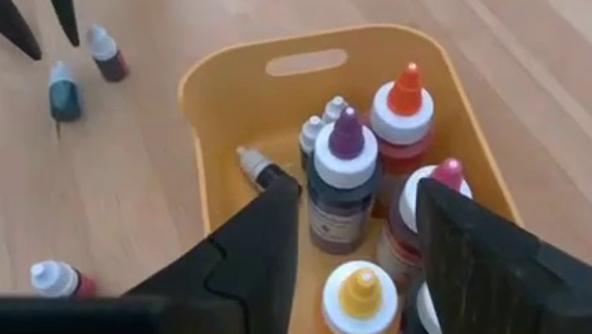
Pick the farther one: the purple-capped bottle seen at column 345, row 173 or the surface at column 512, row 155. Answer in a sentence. Ranking the purple-capped bottle seen at column 345, row 173 and the surface at column 512, row 155 by depth, the farther comes out as the surface at column 512, row 155.
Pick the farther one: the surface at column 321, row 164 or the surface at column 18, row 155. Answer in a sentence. Ranking the surface at column 321, row 164 and the surface at column 18, row 155 by depth, the farther comes out as the surface at column 18, row 155.
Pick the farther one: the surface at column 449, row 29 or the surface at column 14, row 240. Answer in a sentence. Ranking the surface at column 449, row 29 and the surface at column 14, row 240 by depth, the farther comes out as the surface at column 449, row 29.
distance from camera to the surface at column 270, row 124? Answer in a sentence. Measured from the camera, the surface at column 270, row 124 is 30.0 centimetres away.
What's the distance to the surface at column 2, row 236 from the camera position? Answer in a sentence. Measured from the camera, the surface at column 2, row 236 is 29.9 centimetres away.
